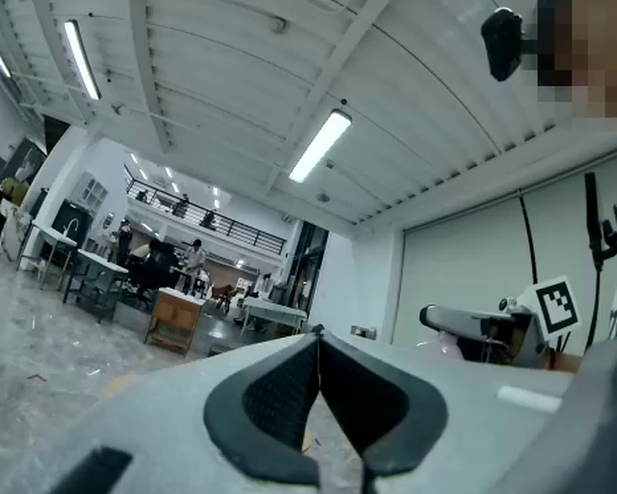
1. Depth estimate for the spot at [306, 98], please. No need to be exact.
Around 5 ft.
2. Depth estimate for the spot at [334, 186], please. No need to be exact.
Around 10 ft.
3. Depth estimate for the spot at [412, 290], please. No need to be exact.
Around 8 ft.
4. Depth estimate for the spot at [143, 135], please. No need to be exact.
Around 8 ft.
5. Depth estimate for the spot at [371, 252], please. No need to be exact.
Around 11 ft.
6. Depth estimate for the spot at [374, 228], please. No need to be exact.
Around 11 ft.
